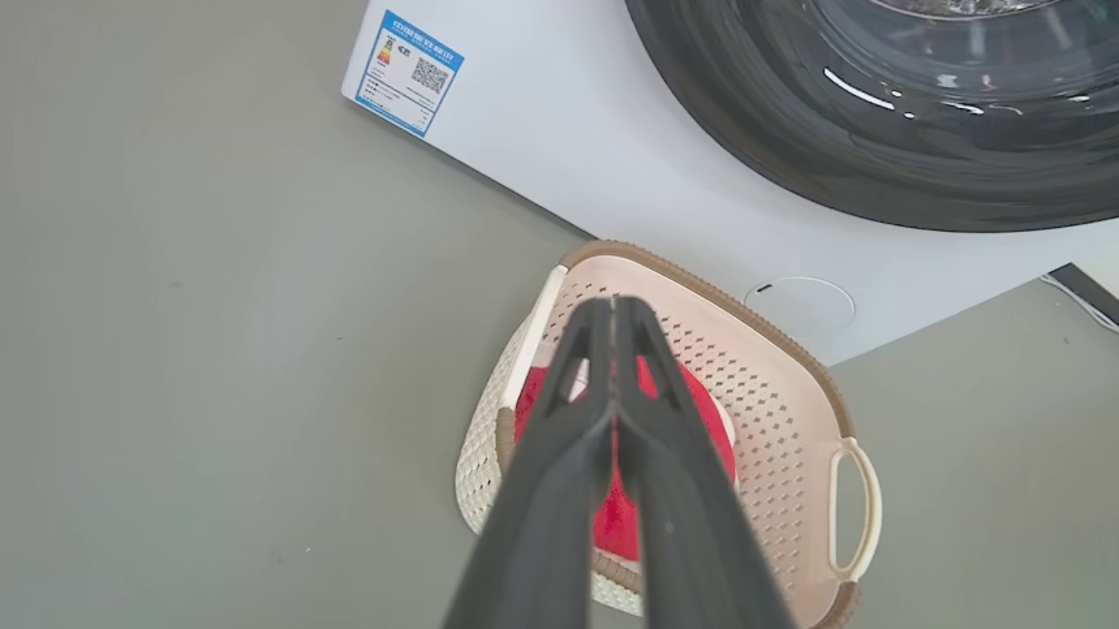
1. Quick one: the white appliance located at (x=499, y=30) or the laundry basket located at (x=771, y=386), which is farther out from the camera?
The laundry basket
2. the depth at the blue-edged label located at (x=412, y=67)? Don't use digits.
Fifty-three centimetres
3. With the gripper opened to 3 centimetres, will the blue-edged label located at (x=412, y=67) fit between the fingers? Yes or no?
No
